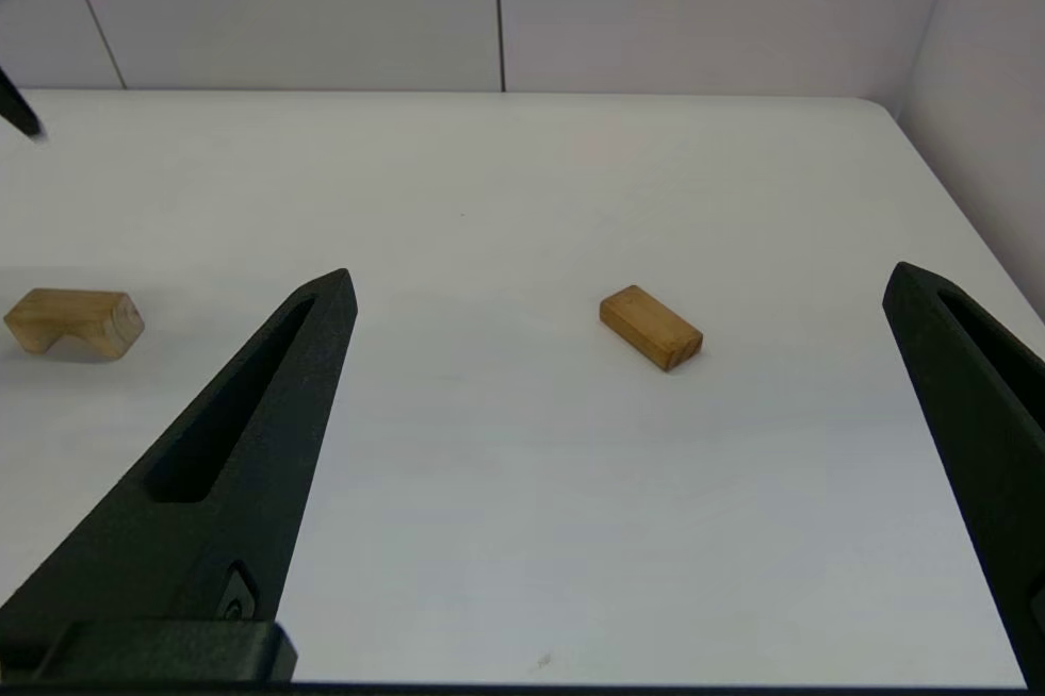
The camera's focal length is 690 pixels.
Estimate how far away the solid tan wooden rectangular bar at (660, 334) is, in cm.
41.7
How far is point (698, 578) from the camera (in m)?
0.290
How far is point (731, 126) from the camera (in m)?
0.639
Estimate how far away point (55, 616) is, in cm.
6.2
